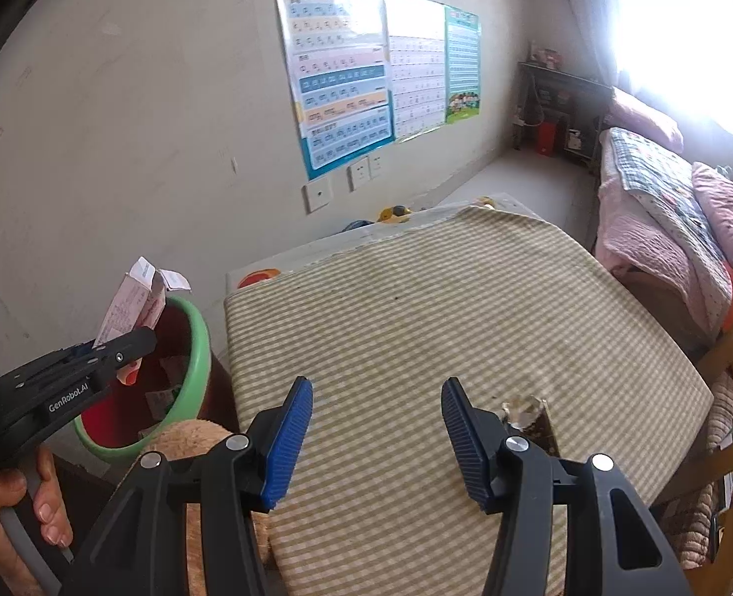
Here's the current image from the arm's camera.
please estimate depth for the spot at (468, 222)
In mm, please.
469
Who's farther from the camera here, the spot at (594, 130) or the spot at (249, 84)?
spot at (594, 130)
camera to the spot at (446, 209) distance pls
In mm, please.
502
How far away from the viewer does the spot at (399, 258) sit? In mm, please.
421
